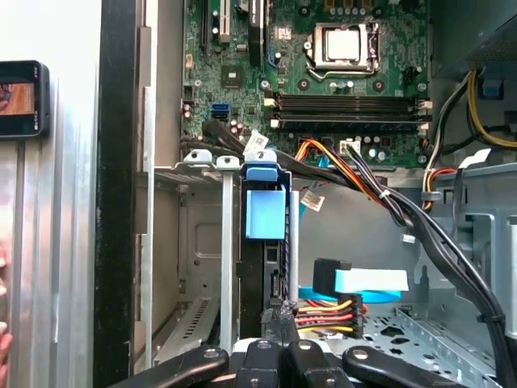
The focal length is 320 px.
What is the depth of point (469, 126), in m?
0.295
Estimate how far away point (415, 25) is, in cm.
31.9
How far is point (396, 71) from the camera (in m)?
0.317
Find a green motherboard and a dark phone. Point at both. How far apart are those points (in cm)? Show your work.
Green motherboard: pixel (220, 74), depth ≈ 31.6 cm
Dark phone: pixel (24, 78), depth ≈ 32.0 cm
Offset in the image plane ≈ 19.9 cm
Depth offset = 32.0 − 31.6 = 0.4 cm
Total distance = √(offset in the image plane² + depth offset²) = √(19.9² + 0.4²) = 19.9 cm
